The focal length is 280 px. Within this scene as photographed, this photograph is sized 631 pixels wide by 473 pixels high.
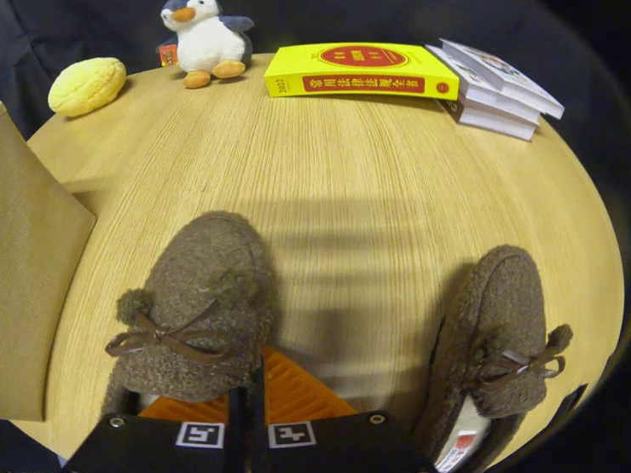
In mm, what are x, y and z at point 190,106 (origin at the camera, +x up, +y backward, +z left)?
(223, -338, 171)

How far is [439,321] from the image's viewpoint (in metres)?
0.185

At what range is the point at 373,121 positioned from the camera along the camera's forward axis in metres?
0.308

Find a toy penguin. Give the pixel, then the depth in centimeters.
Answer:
[205, 37], 31.3 centimeters

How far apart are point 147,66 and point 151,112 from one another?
0.445m

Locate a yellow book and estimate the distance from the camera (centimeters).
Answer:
[357, 72], 29.6 centimeters

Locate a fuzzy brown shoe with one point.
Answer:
(195, 310)

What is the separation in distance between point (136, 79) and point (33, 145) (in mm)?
289

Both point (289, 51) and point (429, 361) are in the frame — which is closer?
point (429, 361)

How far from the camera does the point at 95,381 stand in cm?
13.9

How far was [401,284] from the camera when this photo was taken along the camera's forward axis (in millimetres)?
201

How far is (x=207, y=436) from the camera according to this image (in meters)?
0.056

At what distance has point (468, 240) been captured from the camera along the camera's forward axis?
22.1 cm

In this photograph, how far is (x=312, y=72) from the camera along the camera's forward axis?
11.89 inches

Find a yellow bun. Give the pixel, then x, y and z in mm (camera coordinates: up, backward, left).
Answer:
[86,86], at (319, -300, 381)

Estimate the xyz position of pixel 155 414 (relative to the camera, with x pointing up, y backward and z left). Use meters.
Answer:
(-0.074, -0.068, 0.051)

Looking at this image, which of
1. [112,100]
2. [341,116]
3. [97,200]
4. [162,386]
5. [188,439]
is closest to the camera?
[188,439]

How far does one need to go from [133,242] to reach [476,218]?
320mm

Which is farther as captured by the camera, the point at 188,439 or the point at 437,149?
the point at 437,149

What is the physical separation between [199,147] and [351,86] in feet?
0.709

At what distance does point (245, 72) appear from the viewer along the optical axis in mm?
396
